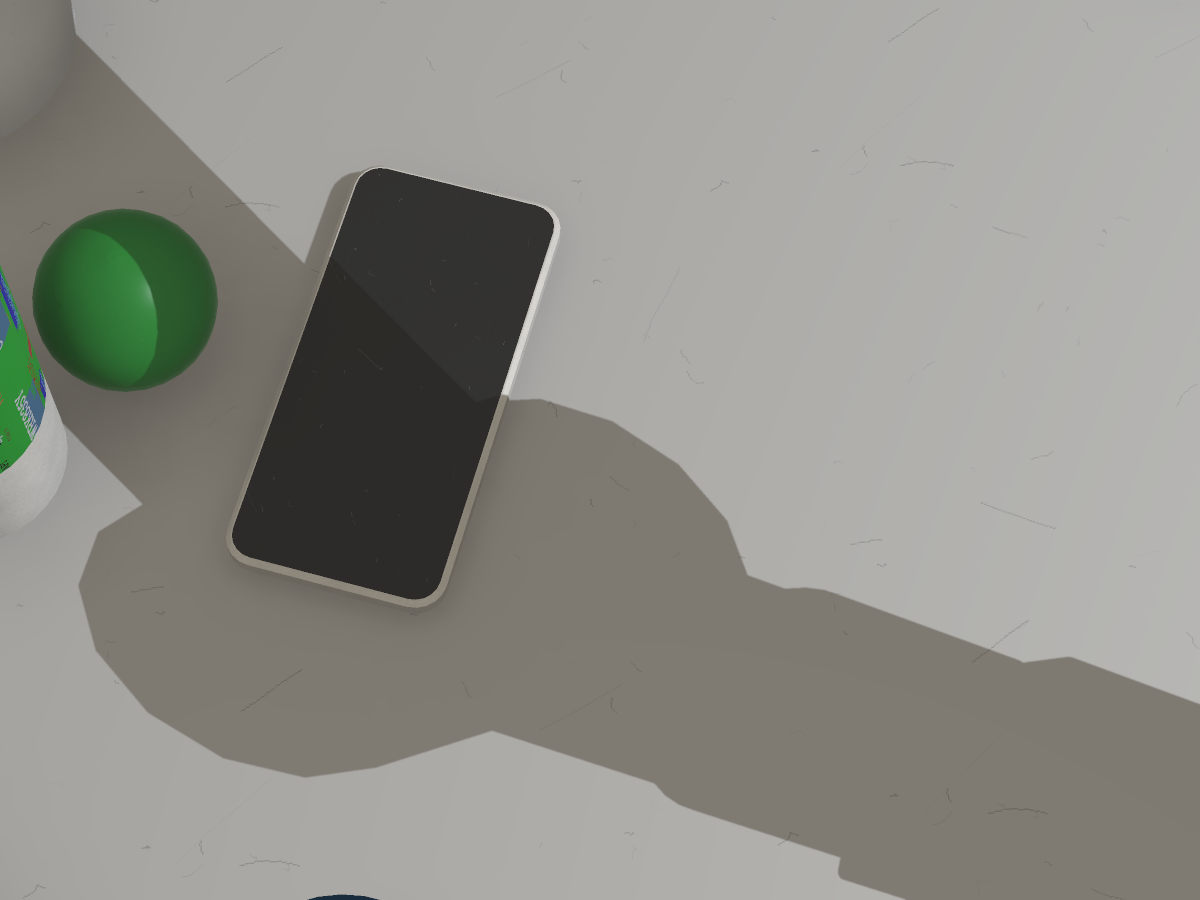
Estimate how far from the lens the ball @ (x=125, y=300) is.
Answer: about 84.4 cm
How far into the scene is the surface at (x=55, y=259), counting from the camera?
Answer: about 85.4 cm
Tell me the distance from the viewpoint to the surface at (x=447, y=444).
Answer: about 87.5 cm
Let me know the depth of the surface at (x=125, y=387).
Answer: about 86.4 cm
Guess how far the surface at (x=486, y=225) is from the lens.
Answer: about 90.7 cm
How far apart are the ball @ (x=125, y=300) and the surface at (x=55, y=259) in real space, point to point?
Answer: about 2.8 cm
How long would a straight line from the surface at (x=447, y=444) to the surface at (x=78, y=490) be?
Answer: about 11.6 cm
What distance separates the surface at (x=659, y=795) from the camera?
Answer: about 83.7 cm
